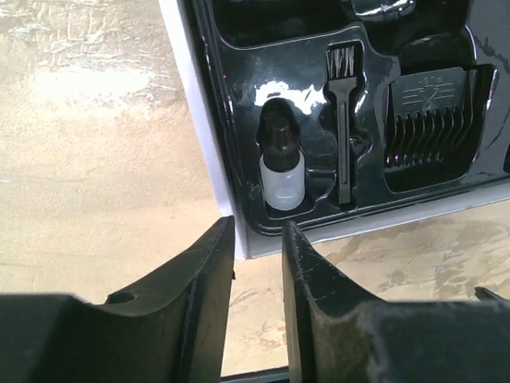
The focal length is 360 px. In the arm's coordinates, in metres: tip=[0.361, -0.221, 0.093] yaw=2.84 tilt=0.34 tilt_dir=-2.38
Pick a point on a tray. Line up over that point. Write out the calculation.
Tray: at (369, 78)
Where the gripper would land: (251, 193)
Error right in the picture ≈ 0.050 m
Error up in the picture ≈ 0.051 m
Picture right, in the arm's axes = (cos(yaw), sin(yaw)) = (cos(2.84), sin(2.84)) = (-0.955, 0.297)
Picture up, in the arm's axes = (-sin(yaw), cos(yaw)) = (-0.297, -0.955)
Move = error right × picture right + error up × picture up = 0.050 × (-0.955, 0.297) + 0.051 × (-0.297, -0.955) = (-0.063, -0.034) m
Goal = tip + move = (0.361, -0.221) + (-0.063, -0.034) = (0.298, -0.255) m
Length of the move = √((-0.063)² + (-0.034)²) = 0.072 m
Lined up to begin with (within 0.02 m)? 0.072 ≥ 0.02, so no
